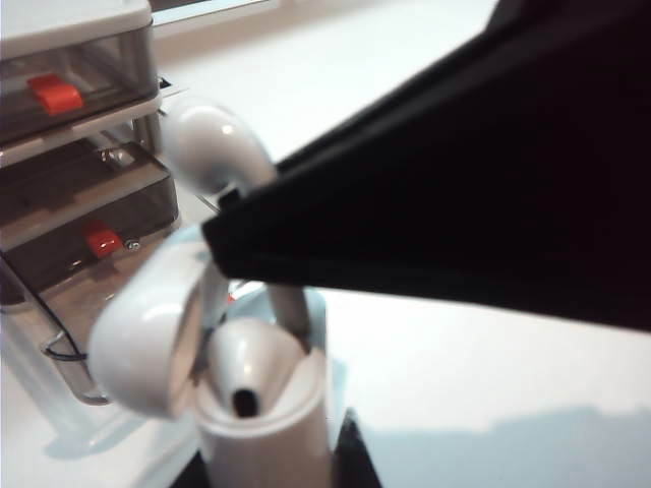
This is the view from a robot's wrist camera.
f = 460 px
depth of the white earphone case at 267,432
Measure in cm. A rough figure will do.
6
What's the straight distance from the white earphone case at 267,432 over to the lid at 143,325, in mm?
22
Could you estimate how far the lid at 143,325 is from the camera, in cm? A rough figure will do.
6
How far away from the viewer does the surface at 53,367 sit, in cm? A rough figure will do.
26
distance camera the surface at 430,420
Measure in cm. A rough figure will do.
26
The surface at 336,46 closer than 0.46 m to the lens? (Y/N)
N
